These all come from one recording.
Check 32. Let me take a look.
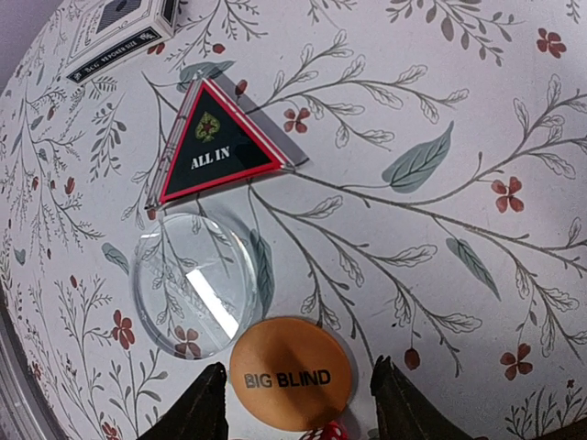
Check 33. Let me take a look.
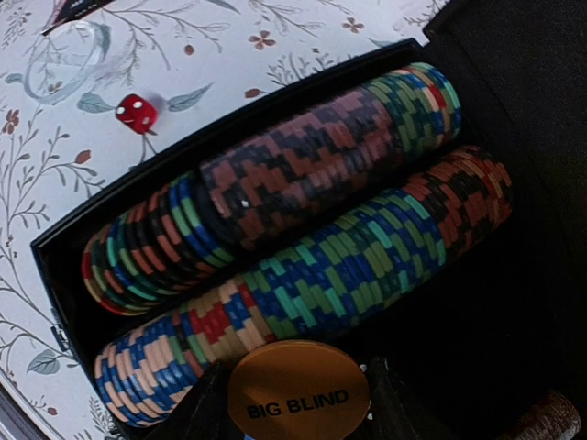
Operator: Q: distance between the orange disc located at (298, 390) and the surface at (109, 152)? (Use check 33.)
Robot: 14.5 cm
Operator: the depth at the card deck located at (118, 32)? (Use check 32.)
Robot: 14.0 cm
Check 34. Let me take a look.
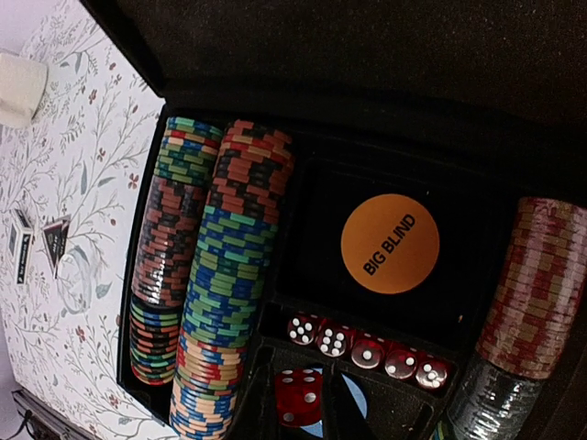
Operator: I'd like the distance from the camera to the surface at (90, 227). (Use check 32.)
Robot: 15.1 cm
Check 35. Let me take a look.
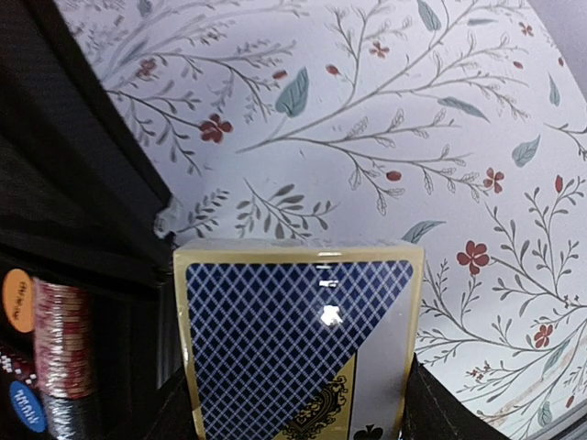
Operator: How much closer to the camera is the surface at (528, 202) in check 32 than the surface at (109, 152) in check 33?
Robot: 5.2 cm
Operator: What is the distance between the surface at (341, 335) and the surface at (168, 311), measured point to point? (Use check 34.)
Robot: 9.5 cm
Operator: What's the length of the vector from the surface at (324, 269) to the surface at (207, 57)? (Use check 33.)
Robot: 13.2 cm
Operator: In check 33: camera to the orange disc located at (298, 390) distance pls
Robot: 8.5 cm
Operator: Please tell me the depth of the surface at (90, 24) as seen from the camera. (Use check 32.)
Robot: 15.4 cm
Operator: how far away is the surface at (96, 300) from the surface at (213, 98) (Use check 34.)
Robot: 21.9 cm
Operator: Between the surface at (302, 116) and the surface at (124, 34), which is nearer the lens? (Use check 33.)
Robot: The surface at (302, 116)
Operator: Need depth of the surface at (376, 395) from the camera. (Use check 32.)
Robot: 8.9 cm
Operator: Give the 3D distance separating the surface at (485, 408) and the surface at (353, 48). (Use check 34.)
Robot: 15.5 cm
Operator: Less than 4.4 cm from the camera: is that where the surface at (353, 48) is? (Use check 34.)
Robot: No
